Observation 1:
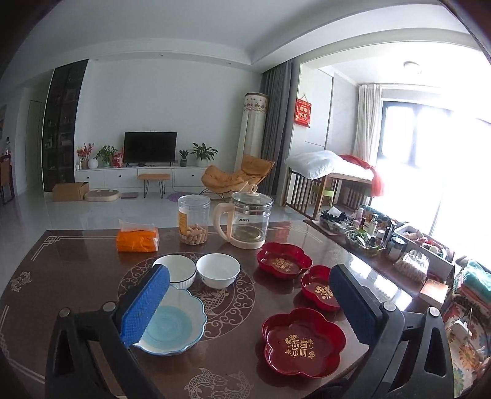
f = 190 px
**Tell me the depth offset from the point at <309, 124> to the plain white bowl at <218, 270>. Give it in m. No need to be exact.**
-2.0 m.

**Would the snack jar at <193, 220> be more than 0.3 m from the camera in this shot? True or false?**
True.

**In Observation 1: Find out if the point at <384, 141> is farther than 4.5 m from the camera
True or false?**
False.

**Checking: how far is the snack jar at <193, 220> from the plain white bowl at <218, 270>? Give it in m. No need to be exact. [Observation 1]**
0.2 m.

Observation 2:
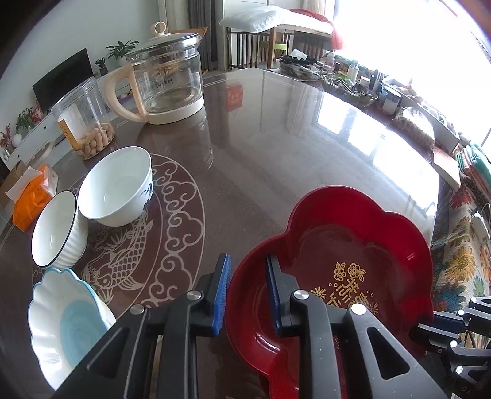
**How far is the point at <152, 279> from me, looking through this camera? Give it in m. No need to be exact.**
0.2 m.

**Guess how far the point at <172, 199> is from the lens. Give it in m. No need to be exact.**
0.2 m.

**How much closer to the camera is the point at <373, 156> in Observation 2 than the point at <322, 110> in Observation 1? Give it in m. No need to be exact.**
2.3 m.

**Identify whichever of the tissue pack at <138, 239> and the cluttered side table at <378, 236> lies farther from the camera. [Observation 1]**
The cluttered side table.

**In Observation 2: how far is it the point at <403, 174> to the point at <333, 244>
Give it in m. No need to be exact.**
0.3 m.

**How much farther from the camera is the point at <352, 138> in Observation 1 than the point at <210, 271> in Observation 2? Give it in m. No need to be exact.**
2.9 m.

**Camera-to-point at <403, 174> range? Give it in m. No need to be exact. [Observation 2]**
0.3 m.

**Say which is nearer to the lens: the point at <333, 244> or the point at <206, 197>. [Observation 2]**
The point at <333, 244>.

